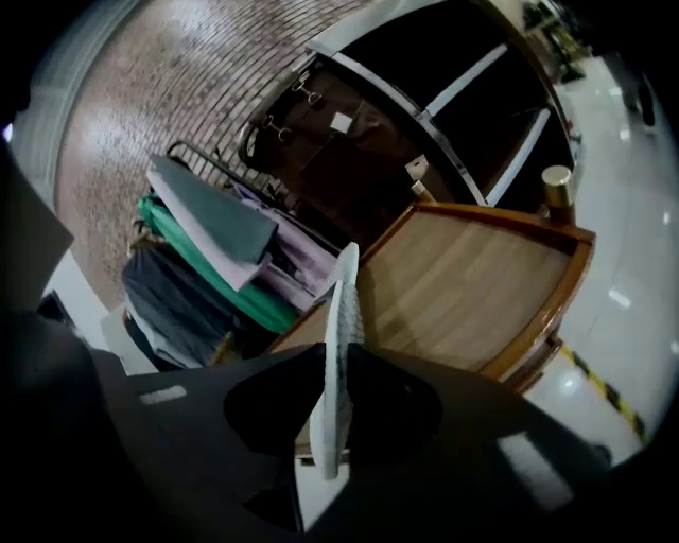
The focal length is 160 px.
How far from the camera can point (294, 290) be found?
20.22 inches

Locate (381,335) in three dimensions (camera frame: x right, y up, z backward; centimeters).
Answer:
(4.8, -8.0, -17.5)

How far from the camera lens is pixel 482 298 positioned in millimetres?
107

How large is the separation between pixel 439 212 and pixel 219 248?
455 millimetres

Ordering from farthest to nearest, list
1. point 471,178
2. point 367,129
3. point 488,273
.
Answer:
point 471,178 → point 367,129 → point 488,273

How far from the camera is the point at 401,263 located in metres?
0.234

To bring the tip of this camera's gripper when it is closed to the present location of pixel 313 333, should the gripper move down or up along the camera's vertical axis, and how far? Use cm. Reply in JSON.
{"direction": "down", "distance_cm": 8.4}

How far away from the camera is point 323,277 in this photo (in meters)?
0.463

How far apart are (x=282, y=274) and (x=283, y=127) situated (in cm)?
40.4

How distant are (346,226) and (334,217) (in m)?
0.036

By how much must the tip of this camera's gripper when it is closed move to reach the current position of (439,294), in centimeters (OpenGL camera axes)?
(10.9, 2.6, -4.1)

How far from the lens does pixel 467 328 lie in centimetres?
10.4

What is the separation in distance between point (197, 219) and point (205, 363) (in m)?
0.528

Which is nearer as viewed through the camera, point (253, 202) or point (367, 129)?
point (367, 129)

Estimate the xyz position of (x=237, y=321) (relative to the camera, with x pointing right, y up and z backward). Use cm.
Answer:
(-48.0, -25.5, -65.3)

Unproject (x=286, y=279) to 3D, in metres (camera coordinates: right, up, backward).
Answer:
(-0.172, -0.039, -0.506)

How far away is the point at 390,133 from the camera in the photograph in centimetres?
26.3

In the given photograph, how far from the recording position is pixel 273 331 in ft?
1.486

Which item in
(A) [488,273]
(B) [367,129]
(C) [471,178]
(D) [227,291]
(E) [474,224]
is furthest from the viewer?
(D) [227,291]

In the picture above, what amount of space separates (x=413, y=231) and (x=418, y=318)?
16.7 cm

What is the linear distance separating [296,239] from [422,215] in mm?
327

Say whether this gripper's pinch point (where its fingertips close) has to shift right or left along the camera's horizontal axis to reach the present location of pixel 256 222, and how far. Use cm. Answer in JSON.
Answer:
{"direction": "left", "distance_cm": 17.3}

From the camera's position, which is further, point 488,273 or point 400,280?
point 400,280

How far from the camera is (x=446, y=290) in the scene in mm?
144

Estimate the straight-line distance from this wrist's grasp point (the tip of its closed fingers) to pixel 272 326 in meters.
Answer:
0.406

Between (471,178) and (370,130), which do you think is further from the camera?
(471,178)

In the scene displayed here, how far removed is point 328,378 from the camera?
95 millimetres
